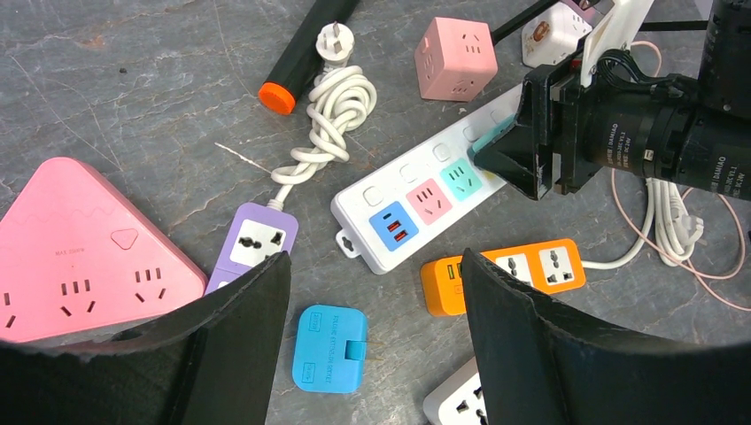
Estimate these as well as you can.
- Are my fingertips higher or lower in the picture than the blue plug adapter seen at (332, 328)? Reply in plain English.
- The fingertips are higher in the picture.
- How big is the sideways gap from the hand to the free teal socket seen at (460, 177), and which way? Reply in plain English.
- 3.0 inches to the right.
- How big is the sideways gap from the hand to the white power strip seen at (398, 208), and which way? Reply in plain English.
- 0.7 inches to the right.
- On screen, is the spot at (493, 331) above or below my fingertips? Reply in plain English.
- In the shot, the spot at (493, 331) is below the fingertips.
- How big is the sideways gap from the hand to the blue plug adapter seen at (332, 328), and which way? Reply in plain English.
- 1.5 inches to the left.
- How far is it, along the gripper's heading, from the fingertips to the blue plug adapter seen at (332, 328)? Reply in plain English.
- Around 1.7 inches forward.
